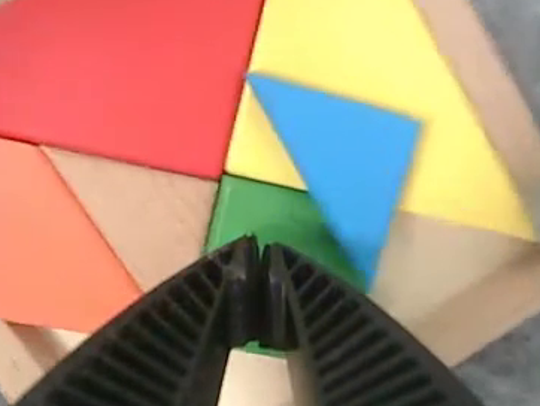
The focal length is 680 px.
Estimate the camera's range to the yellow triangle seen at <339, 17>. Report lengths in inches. About 5.2 inches.
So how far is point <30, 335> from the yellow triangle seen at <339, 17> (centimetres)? About 8.9 centimetres.
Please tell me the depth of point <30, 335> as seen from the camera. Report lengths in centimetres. About 14.2 centimetres.
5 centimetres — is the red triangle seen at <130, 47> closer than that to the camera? Nope.
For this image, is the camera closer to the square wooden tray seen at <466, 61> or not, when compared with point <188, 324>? Nope.
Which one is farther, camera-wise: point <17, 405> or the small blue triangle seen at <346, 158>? The small blue triangle seen at <346, 158>.
